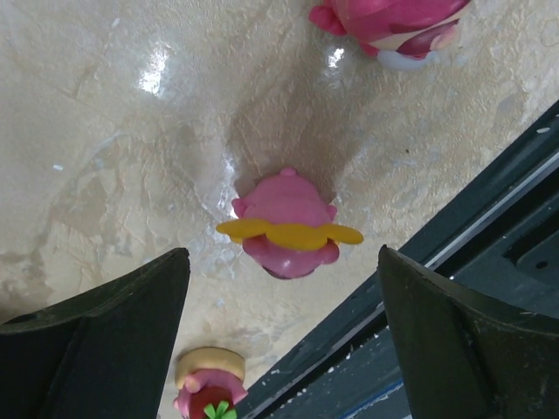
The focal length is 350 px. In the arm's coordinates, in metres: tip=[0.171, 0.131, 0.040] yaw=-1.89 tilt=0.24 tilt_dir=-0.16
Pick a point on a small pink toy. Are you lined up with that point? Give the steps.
Small pink toy: at (286, 229)
Going straight down, the gripper lands at: (283, 256)
Gap right in the image ≈ 0.003 m
Gap up in the image ≈ 0.027 m
Image right, in the arm's axes = (cos(yaw), sin(yaw)) = (cos(-1.89), sin(-1.89)) = (-0.314, -0.949)
Image up, in the arm's axes = (-sin(yaw), cos(yaw)) = (0.949, -0.314)
Move = gap right · image right + gap up · image up = 0.003 · (-0.314, -0.949) + 0.027 · (0.949, -0.314) = (0.025, -0.011) m
Goal = tip + move = (0.171, 0.131) + (0.025, -0.011) = (0.196, 0.120) m
Length of the move = √(0.025² + (-0.011)²) = 0.027 m
Lined up (within 0.02 m)? 0.027 ≥ 0.02, so no
